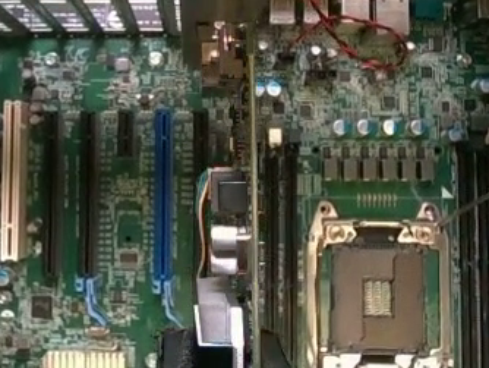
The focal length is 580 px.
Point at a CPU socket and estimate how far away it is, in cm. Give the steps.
Location: (374, 293)
Endpoints: (306, 304), (448, 304)
Span in pixels = 448 - 306 = 142 px
Physical span ~ 7.6 cm
Depth = focal length * physical span / span in pixels = 580 * 7.6 / 142 = 31.0 cm
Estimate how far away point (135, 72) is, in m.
0.325
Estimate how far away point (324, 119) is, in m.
0.318
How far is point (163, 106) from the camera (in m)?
0.323
